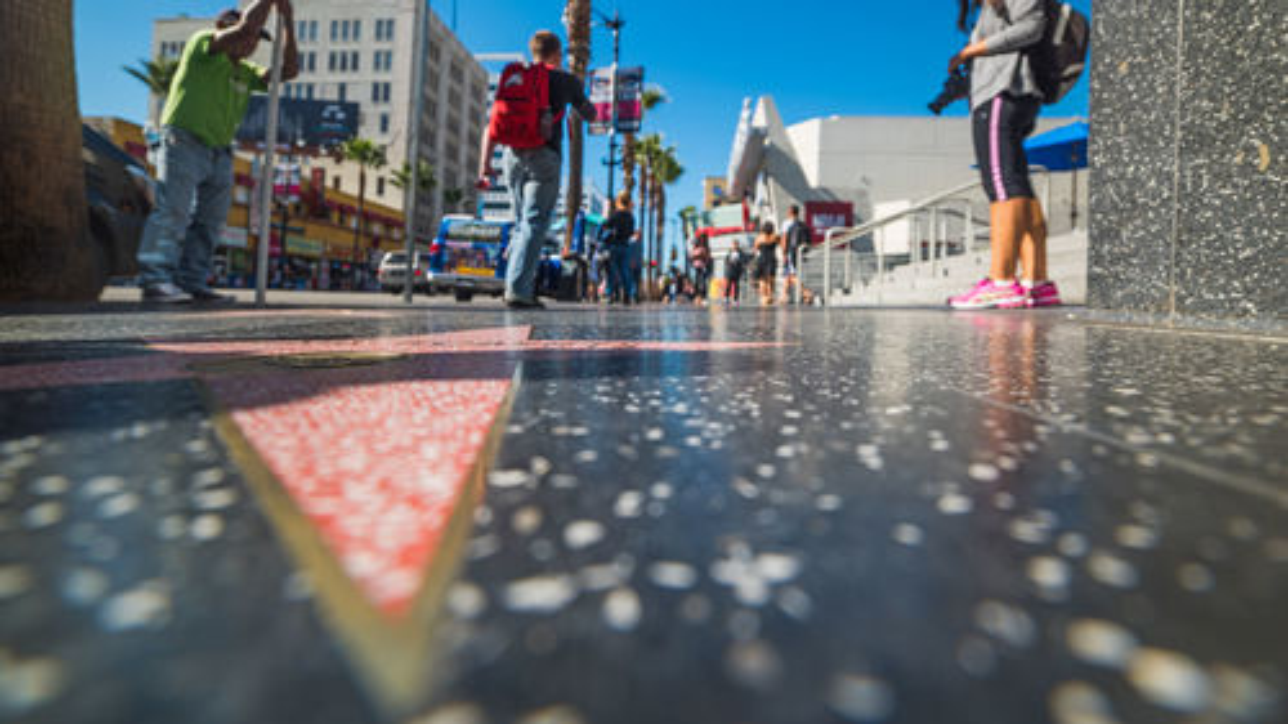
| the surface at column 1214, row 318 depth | 3.30 metres. |
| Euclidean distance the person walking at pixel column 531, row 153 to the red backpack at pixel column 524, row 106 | 0.27 metres. |
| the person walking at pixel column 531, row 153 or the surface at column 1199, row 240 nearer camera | The surface at column 1199, row 240. |
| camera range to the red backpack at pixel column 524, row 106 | 4.80 metres. |
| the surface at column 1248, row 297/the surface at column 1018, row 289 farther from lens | The surface at column 1018, row 289. |
